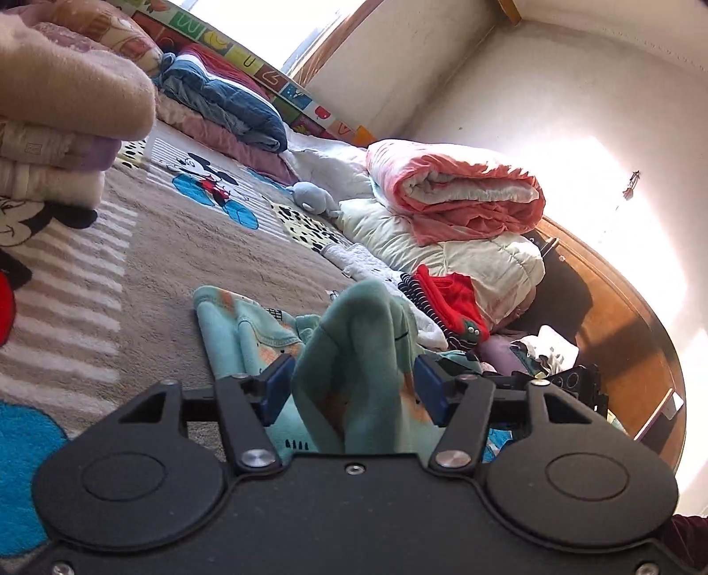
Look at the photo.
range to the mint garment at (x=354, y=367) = 13.2 cm
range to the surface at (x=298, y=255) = 57.4 cm
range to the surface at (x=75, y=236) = 20.1 cm
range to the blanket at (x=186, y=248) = 32.6 cm
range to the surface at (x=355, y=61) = 148.3 cm
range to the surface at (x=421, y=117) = 185.0 cm
